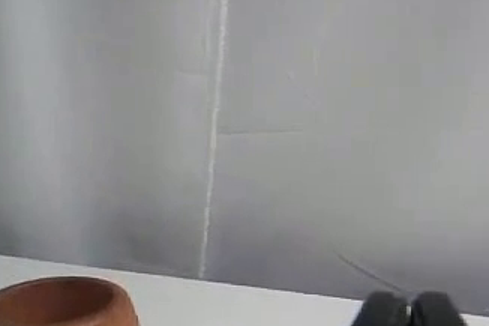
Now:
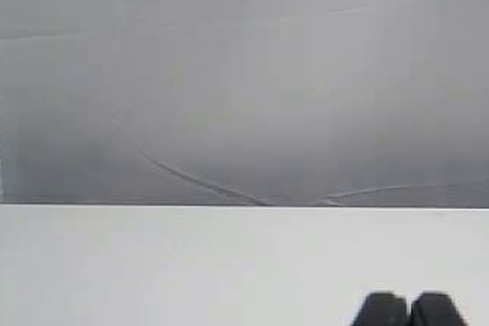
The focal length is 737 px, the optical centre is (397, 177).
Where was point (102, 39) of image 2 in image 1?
[307, 140]
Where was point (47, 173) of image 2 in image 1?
[244, 256]
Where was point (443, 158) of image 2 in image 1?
out of view
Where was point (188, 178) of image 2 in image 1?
[366, 273]
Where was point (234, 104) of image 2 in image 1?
[417, 207]
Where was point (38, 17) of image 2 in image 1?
[256, 117]
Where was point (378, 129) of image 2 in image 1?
out of view
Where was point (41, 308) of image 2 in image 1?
out of view
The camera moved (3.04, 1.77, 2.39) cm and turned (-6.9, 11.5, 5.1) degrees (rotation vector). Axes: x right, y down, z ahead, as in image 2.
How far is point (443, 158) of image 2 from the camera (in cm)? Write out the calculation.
In image 1: out of view, so can't triangulate
Estimated depth ≈ 83.4 cm
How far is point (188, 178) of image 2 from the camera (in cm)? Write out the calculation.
In image 1: (366, 273)
Lens distortion: small
With the camera's turn undone = (366, 273) rotated by (6.9, -11.5, -5.1) degrees = (220, 194)
Parallax in x = 220 − 188 = 32 px
Pixels from centre = 220 − 397 = -177 px
Depth = (focal length × move right − pixels from centre × move ahead) ÷ parallax = (737 × 3.04 − (-177) × 2.39) ÷ 32 = (2240.48 − (-423.03)) ÷ 32 = 2663.51 ÷ 32 = 83.2 cm
